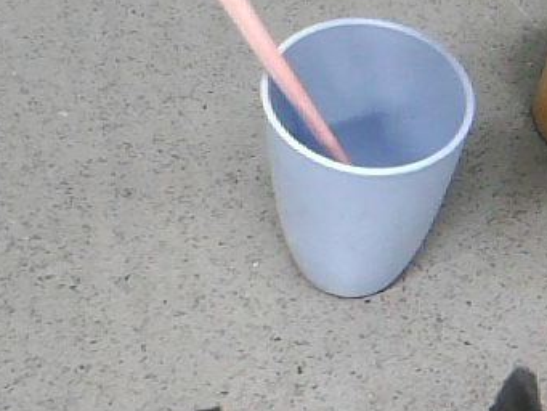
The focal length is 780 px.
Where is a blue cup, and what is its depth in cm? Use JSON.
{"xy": [385, 85], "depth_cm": 32.5}
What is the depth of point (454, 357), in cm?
35.3
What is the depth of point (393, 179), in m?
0.269
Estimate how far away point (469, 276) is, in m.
0.377
